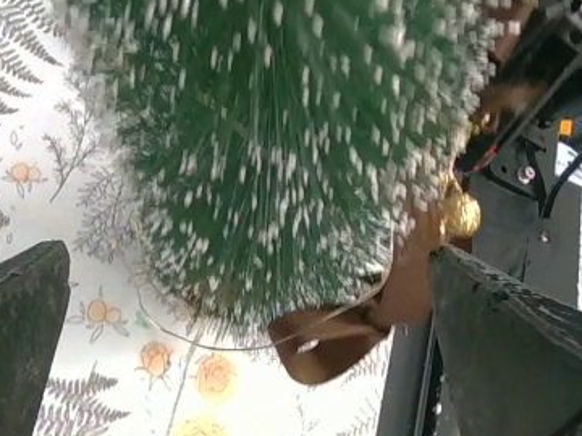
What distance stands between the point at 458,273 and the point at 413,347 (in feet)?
1.102

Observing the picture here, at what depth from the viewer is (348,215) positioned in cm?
15.3

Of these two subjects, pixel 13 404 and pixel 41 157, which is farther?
pixel 41 157

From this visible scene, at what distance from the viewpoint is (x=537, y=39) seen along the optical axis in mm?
256

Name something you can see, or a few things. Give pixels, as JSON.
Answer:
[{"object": "tree", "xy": [248, 270]}]

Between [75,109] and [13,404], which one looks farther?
[75,109]

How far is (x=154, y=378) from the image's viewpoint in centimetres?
36.7

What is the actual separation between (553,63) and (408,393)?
0.251 m

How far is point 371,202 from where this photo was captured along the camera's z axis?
149mm

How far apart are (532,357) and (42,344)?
95 millimetres

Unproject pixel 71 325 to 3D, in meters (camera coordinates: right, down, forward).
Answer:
(-0.125, 0.061, 0.355)

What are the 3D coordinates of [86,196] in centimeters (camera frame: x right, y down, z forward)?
(-12.5, -1.3, 37.8)

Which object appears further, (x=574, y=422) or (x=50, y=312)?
(x=50, y=312)

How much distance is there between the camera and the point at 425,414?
0.443m

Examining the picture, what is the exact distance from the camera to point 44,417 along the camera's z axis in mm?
336

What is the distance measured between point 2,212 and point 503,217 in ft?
1.236

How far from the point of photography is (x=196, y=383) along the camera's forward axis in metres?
0.377

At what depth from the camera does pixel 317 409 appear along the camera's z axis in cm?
40.8
